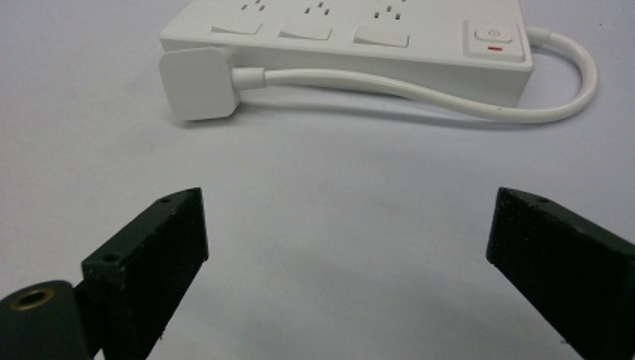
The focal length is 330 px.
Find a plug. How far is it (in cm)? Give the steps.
Location: (196, 83)
Endpoints: (209, 46), (216, 117)
Apparent span = √((216 − 209)² + (117 − 46)²) = 71 px
Actual span ≈ 3.5 cm
Distance from the camera = focal length × actual span ÷ apparent span = 330 × 3.5 ÷ 71 = 16.3 cm
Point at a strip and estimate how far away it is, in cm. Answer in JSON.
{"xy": [360, 35], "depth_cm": 18.0}
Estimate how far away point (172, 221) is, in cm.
7.3
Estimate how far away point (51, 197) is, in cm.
15.6
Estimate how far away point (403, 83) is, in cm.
16.1
